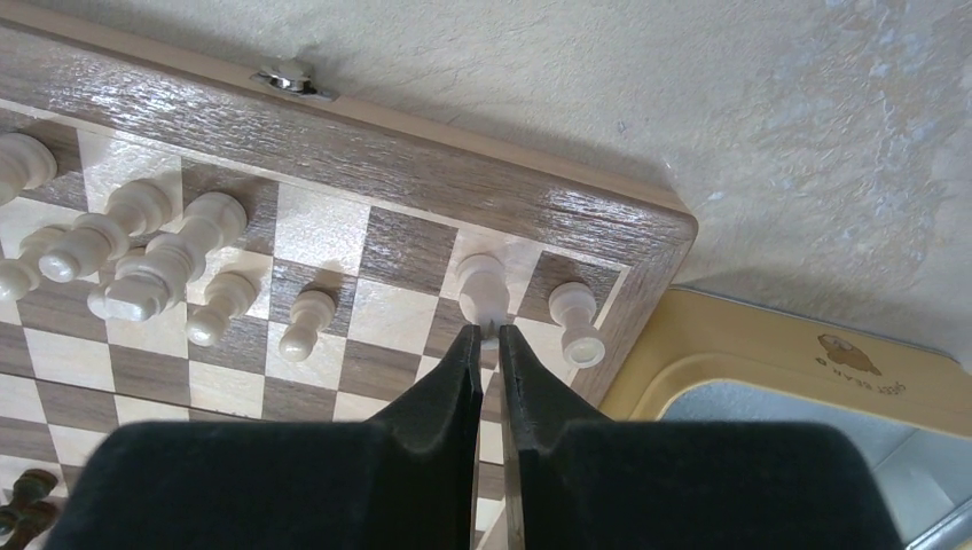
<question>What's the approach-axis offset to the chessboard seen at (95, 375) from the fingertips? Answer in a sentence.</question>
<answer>Along where the gripper points, the separation between its tips and the chessboard seen at (95, 375) is 0.7 in.</answer>
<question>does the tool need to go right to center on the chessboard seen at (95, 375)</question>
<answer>no</answer>
